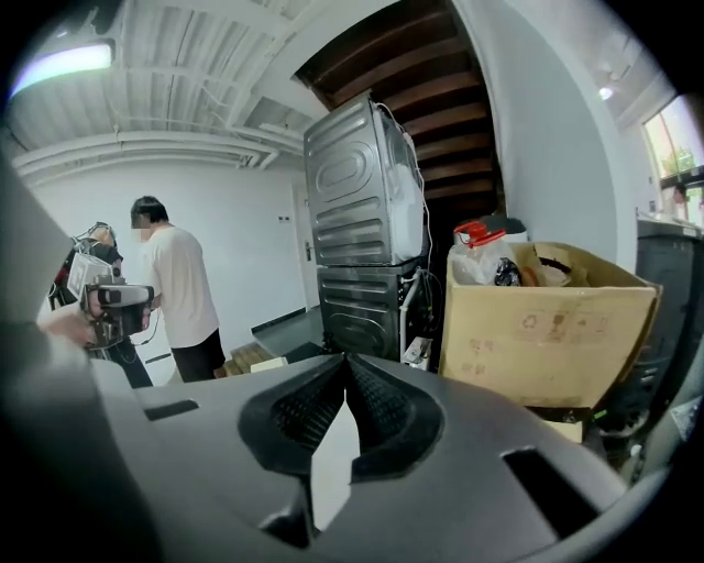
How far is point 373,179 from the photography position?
0.649 meters

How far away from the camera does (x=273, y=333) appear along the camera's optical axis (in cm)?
200.8

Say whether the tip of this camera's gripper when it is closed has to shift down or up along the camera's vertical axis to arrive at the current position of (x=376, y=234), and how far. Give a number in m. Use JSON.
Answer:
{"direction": "up", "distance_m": 0.231}

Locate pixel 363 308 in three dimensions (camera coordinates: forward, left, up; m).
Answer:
(0.819, -0.079, -0.162)

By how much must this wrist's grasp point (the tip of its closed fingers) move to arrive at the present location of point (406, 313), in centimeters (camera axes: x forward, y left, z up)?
(59.8, -26.7, -11.5)

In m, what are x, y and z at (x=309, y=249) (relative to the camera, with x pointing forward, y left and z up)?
(2.686, 0.626, 0.445)

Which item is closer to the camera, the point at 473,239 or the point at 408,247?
the point at 473,239

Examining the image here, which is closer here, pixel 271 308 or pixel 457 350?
pixel 457 350

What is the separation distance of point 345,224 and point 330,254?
0.187 meters

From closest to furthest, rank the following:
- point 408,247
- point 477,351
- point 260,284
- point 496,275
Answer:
point 477,351 < point 496,275 < point 408,247 < point 260,284

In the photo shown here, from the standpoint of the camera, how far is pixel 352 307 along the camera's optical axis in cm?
86.3

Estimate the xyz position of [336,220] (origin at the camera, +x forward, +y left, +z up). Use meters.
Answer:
(0.813, 0.058, 0.280)

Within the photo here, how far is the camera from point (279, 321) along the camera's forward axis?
230.3 centimetres

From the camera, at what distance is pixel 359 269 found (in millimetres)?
786

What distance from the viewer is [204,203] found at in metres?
1.503

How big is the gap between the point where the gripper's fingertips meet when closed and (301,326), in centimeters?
225.5

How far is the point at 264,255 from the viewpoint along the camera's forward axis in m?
2.125

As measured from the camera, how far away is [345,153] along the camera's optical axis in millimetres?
690

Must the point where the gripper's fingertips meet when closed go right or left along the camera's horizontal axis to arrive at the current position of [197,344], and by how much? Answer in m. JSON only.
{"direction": "left", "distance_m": 0.878}

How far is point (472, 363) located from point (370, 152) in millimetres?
830

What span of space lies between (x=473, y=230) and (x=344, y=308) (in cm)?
69.9

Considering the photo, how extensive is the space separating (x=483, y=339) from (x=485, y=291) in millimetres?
110

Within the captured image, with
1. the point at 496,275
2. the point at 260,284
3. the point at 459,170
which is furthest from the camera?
the point at 260,284

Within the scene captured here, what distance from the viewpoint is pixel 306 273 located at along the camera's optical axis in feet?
8.680

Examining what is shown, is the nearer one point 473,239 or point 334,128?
point 473,239

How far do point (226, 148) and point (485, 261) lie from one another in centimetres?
241.8

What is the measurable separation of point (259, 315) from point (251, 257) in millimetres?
772
